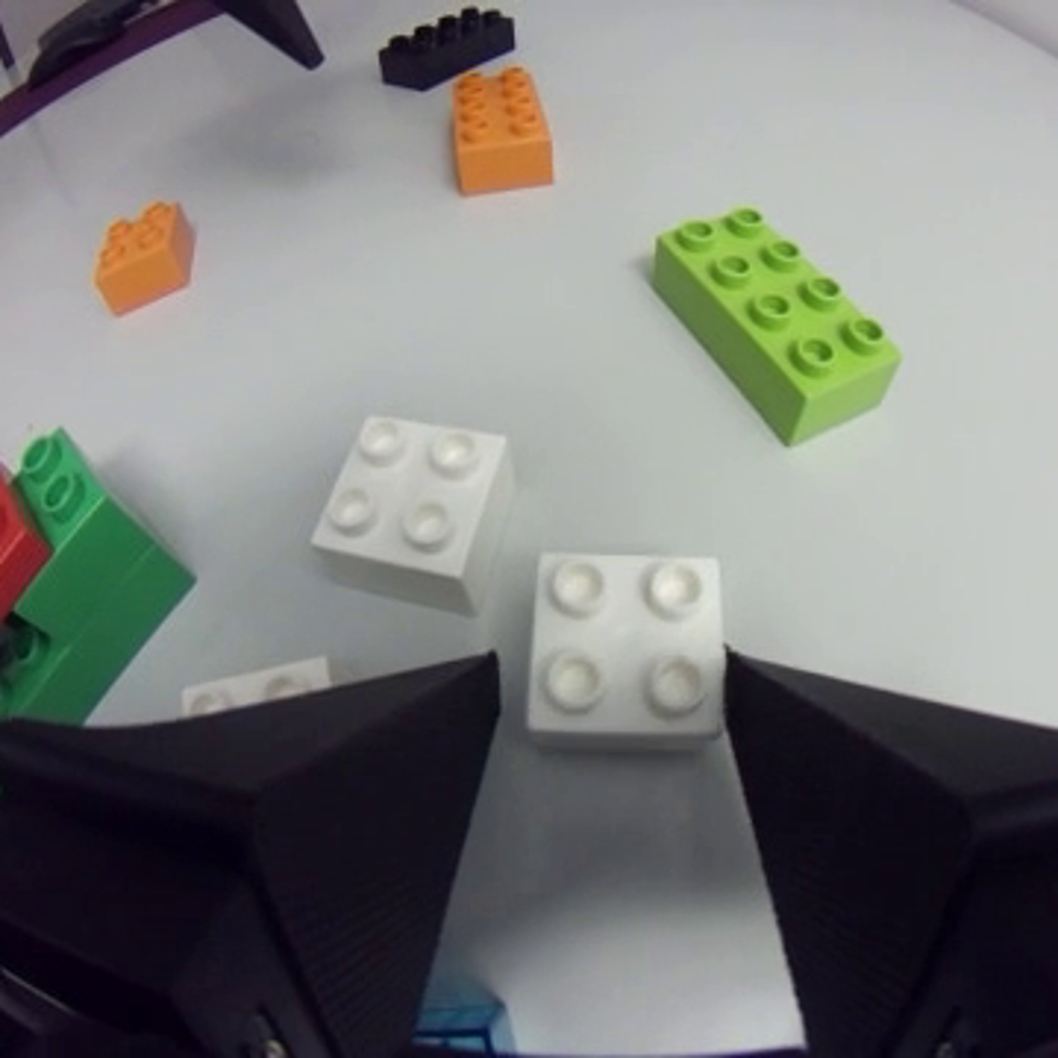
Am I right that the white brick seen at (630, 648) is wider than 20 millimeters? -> Yep
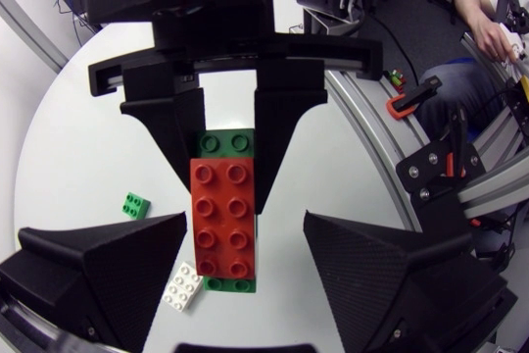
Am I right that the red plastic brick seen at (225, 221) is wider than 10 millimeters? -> Yep
